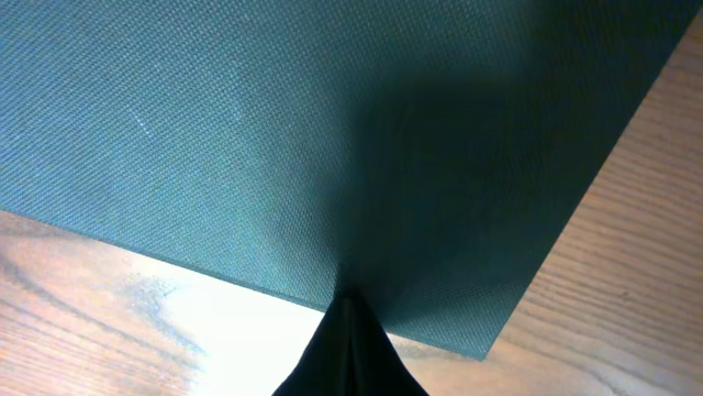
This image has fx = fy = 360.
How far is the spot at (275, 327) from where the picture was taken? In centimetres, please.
About 20.4 cm
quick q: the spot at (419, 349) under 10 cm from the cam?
No
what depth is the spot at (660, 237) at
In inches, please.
About 6.5 in
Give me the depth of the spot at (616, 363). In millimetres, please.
About 191 mm
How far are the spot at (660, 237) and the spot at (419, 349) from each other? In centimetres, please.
About 13.0 cm
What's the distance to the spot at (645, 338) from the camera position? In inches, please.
About 7.3 in
